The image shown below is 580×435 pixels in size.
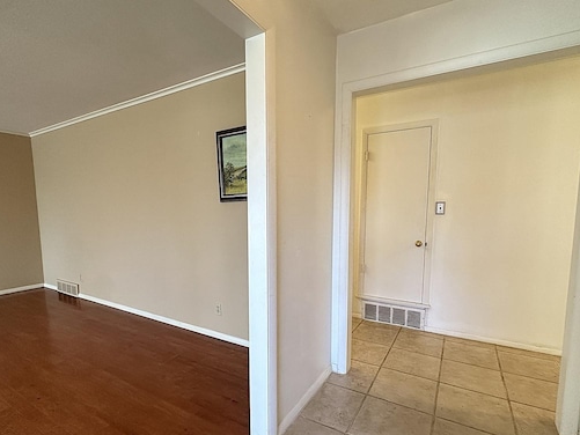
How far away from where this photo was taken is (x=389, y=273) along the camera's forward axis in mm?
3177

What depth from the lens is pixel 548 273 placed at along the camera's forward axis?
8.21ft

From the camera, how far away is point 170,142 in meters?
3.10

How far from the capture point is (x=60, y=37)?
2148 mm

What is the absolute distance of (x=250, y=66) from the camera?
1.45 m

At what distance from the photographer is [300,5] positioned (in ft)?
5.71

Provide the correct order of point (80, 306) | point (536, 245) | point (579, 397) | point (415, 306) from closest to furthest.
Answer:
point (579, 397) < point (536, 245) < point (415, 306) < point (80, 306)

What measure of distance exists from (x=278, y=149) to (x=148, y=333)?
8.68 ft

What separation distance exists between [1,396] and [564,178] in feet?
15.6

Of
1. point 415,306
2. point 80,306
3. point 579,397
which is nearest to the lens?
point 579,397

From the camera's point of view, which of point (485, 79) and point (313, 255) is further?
point (485, 79)

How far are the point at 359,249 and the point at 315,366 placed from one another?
164 cm

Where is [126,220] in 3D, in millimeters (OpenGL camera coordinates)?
(-2086, -59, -3544)

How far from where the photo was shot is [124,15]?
1.91m

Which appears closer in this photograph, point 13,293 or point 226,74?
point 226,74

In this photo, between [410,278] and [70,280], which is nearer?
[410,278]

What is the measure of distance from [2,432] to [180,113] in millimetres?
2854

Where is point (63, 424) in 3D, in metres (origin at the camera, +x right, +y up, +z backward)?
(-1.44, -1.31, -1.64)

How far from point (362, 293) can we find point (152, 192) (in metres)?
2.77

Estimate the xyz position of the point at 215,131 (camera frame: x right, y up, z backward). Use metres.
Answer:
(-0.72, 0.81, -2.77)

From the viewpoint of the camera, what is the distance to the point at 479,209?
2.76 meters

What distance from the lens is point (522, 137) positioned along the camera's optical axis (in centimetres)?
260

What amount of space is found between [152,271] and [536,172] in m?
4.06
